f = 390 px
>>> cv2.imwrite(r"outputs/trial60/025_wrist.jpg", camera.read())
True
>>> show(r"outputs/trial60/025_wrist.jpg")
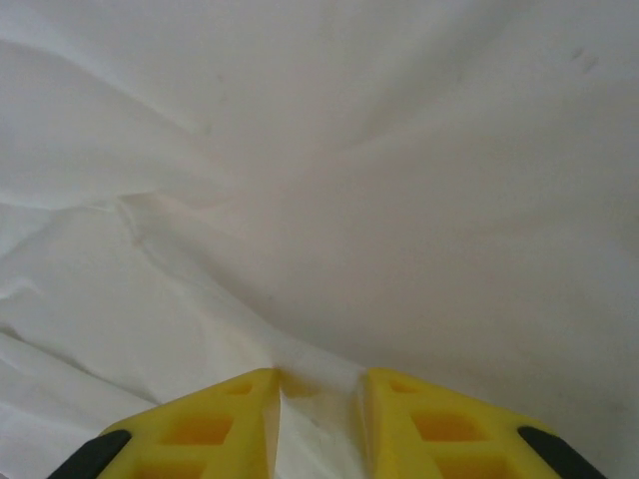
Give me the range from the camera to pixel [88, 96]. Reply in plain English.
Pixel [88, 96] has a depth from the camera of 6.2 inches.
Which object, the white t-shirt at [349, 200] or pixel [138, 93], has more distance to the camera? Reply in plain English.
Between the white t-shirt at [349, 200] and pixel [138, 93], the one lying at greater depth is pixel [138, 93].
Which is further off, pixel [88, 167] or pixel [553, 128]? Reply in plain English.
Given pixel [88, 167] and pixel [553, 128], the farther one from the lens is pixel [88, 167].
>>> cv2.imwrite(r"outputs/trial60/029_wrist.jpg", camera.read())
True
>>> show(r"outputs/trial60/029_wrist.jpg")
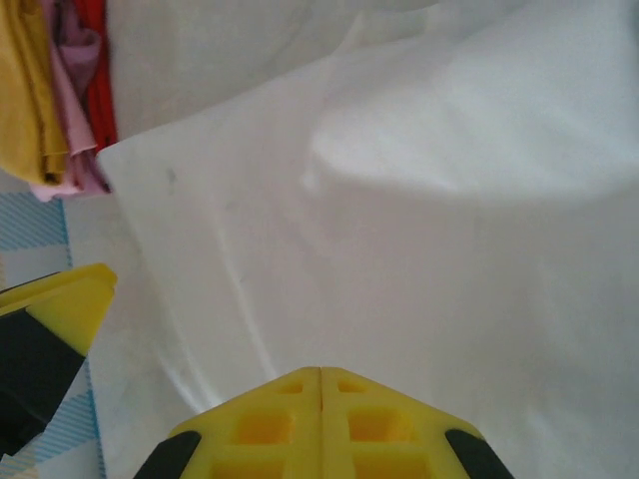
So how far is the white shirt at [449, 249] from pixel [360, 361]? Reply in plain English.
The white shirt at [449, 249] and pixel [360, 361] sit about 3.1 inches from each other.
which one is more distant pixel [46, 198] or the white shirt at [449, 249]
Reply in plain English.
Ranking pixel [46, 198] and the white shirt at [449, 249] by depth, the farther comes out as pixel [46, 198].
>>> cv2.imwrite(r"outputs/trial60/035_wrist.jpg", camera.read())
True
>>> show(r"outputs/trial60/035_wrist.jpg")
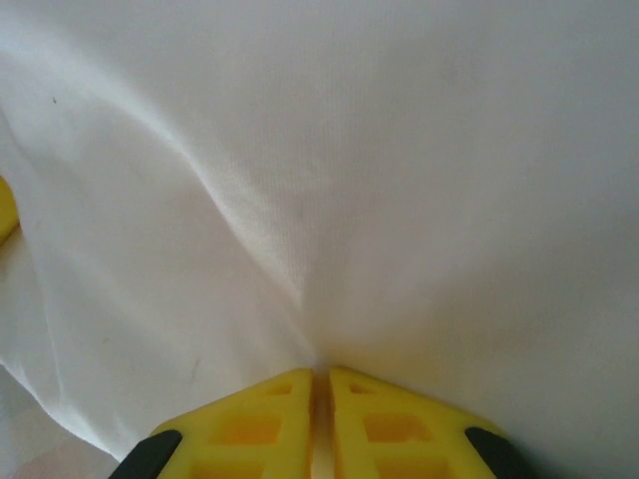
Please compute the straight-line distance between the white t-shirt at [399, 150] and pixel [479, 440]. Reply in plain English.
The actual distance between the white t-shirt at [399, 150] and pixel [479, 440] is close to 2.2 inches.
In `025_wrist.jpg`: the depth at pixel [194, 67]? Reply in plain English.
The distance between the lens and pixel [194, 67] is 5.2 inches.
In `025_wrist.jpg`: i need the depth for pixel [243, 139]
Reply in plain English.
Looking through the camera, pixel [243, 139] is about 5.1 inches away.
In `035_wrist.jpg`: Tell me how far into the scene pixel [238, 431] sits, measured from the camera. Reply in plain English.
From where the picture was taken, pixel [238, 431] is about 2.8 inches away.
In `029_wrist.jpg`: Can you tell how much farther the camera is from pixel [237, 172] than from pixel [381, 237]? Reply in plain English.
The depth of pixel [237, 172] minus the depth of pixel [381, 237] comes out to 2.9 inches.
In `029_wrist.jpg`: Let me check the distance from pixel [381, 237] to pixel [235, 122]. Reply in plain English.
The 3D distance between pixel [381, 237] and pixel [235, 122] comes to 5.1 inches.
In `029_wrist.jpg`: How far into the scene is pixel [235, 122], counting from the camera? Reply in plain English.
Looking through the camera, pixel [235, 122] is about 9.9 inches away.
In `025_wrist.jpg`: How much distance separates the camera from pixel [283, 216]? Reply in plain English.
By my estimate, pixel [283, 216] is 5.0 inches from the camera.
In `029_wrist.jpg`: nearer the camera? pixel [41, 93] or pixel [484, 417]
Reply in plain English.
Weighing pixel [41, 93] against pixel [484, 417] for camera distance, the nearer is pixel [484, 417].
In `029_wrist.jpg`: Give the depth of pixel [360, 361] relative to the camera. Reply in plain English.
Relative to the camera, pixel [360, 361] sits at a depth of 8.0 inches.
